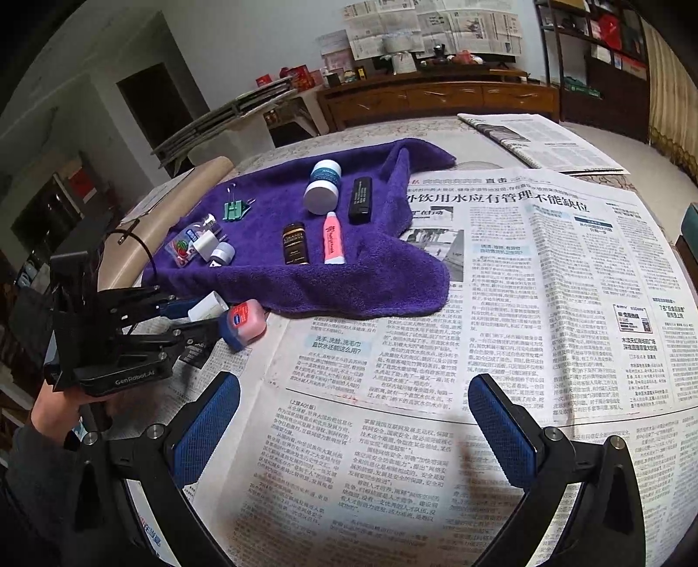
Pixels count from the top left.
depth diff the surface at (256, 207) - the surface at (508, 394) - 0.222 m
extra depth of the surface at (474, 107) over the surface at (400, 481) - 1.311 m
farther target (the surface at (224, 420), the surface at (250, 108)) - the surface at (250, 108)
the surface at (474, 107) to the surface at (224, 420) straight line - 2.150 m
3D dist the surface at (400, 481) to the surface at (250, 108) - 1.587 m
